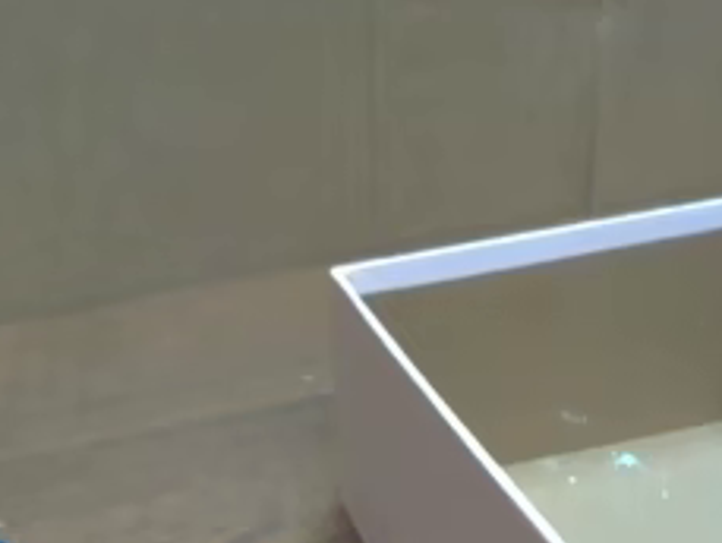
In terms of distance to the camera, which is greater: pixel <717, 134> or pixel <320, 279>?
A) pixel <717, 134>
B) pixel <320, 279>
A) pixel <717, 134>
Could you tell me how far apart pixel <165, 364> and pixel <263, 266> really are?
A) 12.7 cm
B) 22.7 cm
A) 12.7 cm
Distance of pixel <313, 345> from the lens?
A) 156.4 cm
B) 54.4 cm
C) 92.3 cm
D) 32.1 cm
B) 54.4 cm
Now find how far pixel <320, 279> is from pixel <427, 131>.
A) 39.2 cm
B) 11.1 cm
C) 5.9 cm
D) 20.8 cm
B) 11.1 cm
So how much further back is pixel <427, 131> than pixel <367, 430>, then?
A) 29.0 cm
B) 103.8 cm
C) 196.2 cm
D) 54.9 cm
A) 29.0 cm
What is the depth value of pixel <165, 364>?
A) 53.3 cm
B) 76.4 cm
A) 53.3 cm
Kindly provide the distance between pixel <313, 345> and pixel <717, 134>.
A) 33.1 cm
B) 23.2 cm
A) 33.1 cm
